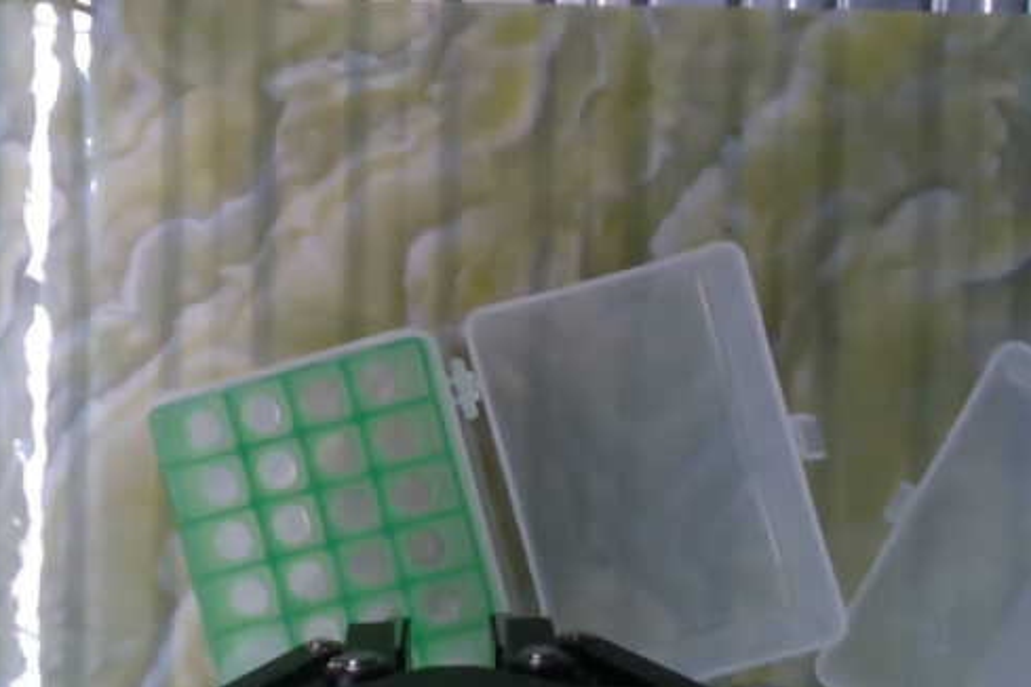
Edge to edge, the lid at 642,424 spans 12 centimetres.
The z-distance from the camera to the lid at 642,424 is 41 centimetres.
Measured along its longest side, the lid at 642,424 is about 17 centimetres.
